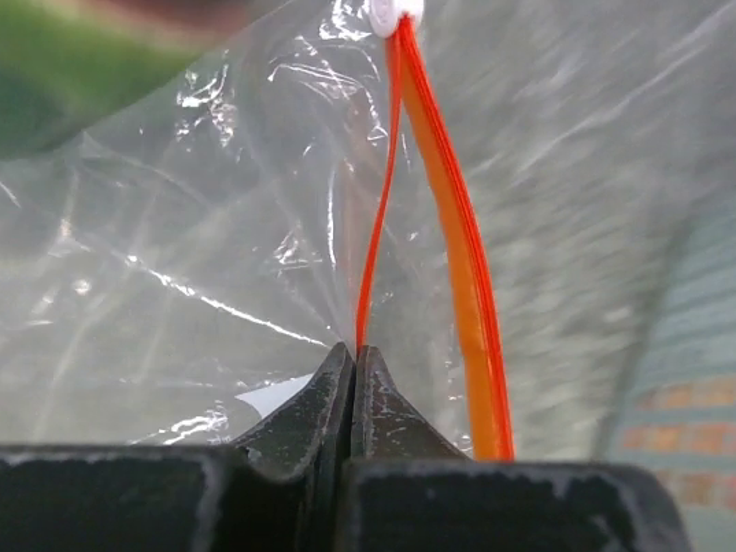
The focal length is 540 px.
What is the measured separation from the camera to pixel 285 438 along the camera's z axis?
0.267 ft

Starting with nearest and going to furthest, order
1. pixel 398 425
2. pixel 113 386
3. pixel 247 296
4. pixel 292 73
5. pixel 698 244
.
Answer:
1. pixel 398 425
2. pixel 113 386
3. pixel 247 296
4. pixel 292 73
5. pixel 698 244

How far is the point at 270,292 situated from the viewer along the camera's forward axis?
251mm

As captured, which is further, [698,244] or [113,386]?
[698,244]

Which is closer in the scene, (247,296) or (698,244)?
(247,296)

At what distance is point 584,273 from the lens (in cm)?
31.1

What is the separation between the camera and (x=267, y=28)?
283 mm

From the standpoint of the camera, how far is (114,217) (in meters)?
0.24

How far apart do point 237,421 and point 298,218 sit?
99 mm

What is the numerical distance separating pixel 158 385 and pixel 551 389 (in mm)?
197

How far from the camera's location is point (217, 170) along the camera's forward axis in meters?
0.26

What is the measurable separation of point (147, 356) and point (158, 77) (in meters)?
0.11

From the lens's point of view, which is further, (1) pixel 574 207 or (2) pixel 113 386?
(1) pixel 574 207

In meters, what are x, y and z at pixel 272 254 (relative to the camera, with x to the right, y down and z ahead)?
(-0.045, -0.010, 0.255)

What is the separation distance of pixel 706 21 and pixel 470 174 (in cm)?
26.3

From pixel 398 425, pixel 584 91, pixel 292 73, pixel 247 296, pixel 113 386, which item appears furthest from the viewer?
pixel 584 91

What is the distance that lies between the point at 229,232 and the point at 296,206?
3.5cm

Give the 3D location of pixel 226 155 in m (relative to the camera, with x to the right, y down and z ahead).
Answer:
(-0.067, -0.058, 0.260)

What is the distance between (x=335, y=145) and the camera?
0.913ft

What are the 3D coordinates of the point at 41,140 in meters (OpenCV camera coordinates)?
(-0.126, -0.052, 0.211)

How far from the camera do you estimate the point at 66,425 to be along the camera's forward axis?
21.3 centimetres

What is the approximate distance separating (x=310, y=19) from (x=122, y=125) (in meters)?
0.12

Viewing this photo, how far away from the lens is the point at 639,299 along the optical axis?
319 mm
